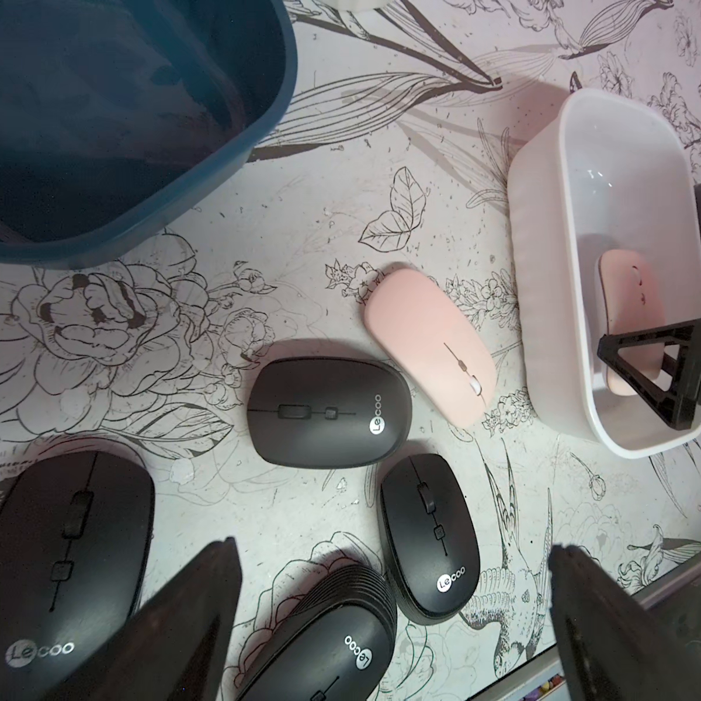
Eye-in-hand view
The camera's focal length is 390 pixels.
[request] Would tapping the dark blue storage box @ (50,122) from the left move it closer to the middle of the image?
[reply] Yes.
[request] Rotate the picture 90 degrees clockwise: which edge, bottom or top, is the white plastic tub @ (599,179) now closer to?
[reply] Bottom.
